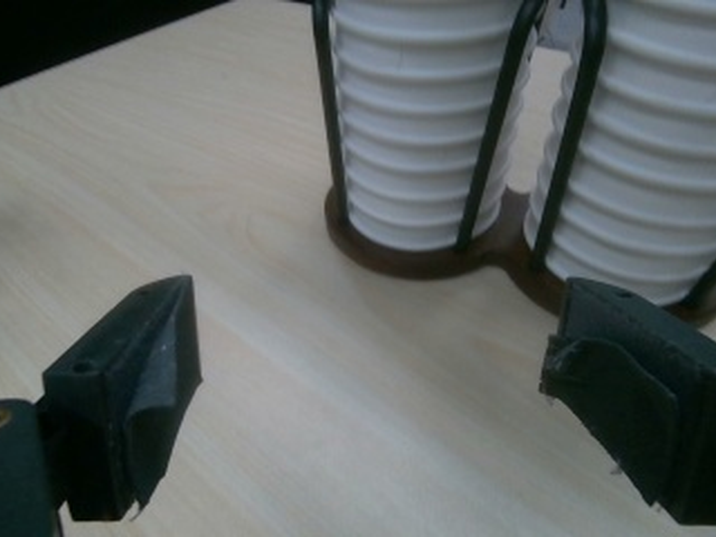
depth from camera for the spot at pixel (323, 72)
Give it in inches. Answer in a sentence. The range from the camera to the spot at pixel (323, 72) is 8.3 inches.
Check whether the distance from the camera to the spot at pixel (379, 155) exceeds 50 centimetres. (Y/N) N
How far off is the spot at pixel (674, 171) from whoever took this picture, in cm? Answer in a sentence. Seen from the camera, the spot at pixel (674, 171) lies at a depth of 17.7 centimetres.
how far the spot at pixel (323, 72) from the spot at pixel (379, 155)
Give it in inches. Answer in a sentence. The spot at pixel (323, 72) and the spot at pixel (379, 155) sit about 1.7 inches from each other.
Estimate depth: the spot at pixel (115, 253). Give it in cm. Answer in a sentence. The spot at pixel (115, 253) is at a depth of 27.8 centimetres.
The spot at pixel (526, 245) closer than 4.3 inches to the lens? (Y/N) N
